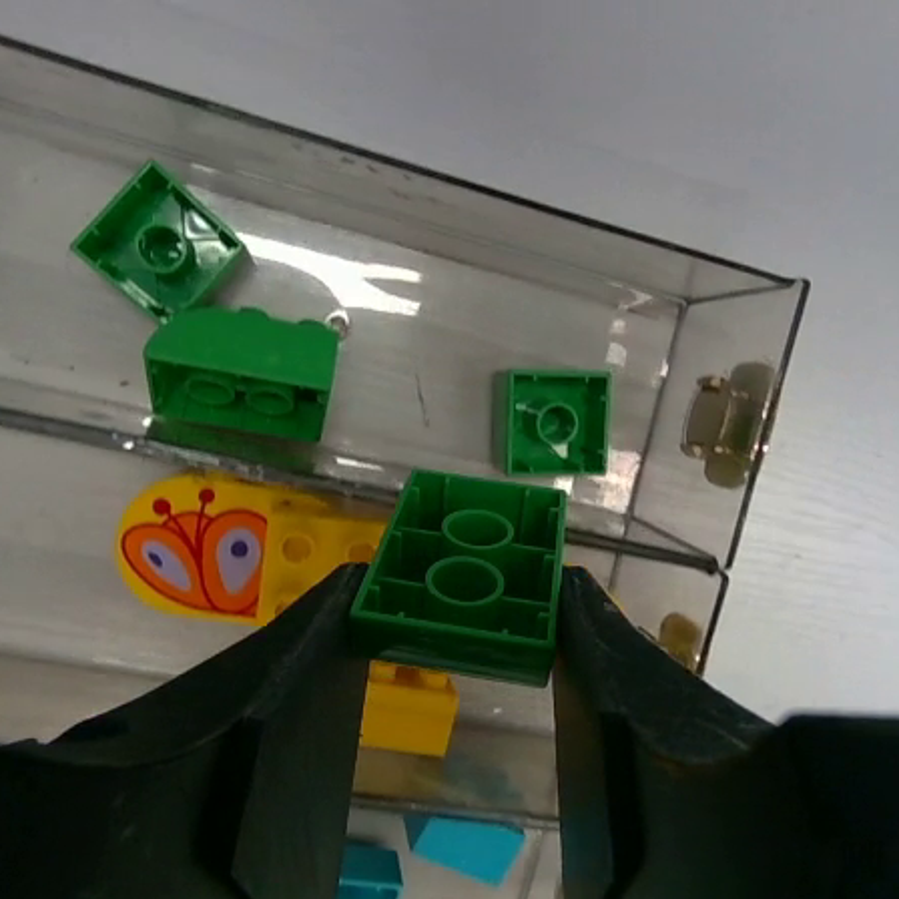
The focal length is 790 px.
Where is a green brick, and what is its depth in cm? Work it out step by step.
Position in the image: (552, 412)
Opposite edges: (494, 422), (609, 422)
Apparent size = 609 - 494 = 115 px
Physical size: about 3.5 cm
Distance = focal length * physical size / apparent size = 790 * 3.5 / 115 = 24.0 cm
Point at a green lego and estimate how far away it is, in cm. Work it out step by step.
Position in the image: (155, 241)
Opposite edges: (111, 203), (209, 292)
Apparent size = sqrt((209 - 111)^2 + (292 - 203)^2) = 132 px
Physical size: about 3.3 cm
Distance = focal length * physical size / apparent size = 790 * 3.3 / 132 = 19.8 cm
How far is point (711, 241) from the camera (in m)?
0.263
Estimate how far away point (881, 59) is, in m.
0.265
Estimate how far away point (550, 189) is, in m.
0.248
